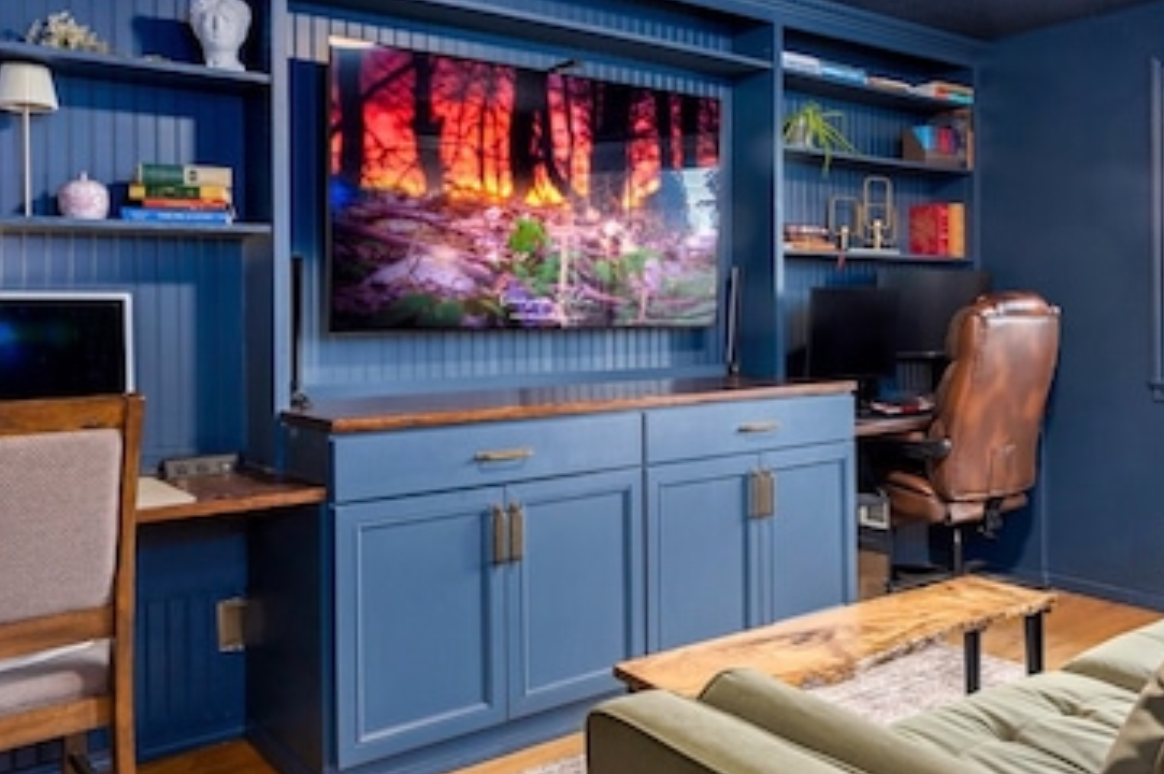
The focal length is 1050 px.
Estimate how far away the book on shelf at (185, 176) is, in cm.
257.9
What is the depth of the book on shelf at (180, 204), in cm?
255.7
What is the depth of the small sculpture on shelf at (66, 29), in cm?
244.7
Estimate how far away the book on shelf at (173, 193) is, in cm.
255.5
